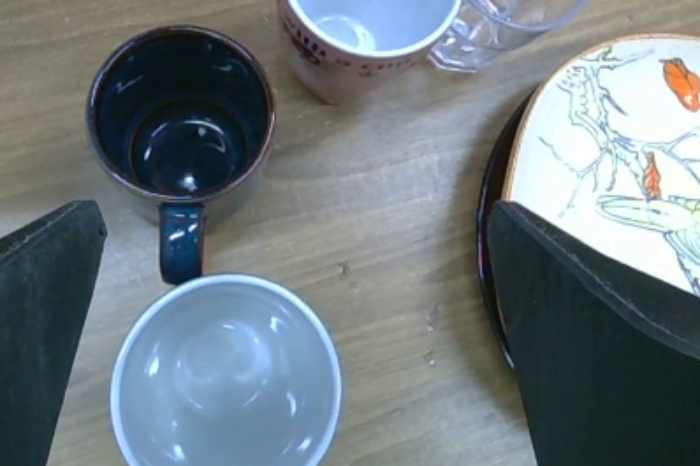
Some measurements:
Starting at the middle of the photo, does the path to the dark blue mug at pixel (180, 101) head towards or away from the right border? away from
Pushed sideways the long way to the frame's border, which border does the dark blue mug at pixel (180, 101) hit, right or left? right
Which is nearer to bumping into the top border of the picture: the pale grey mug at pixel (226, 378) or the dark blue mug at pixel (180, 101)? the dark blue mug
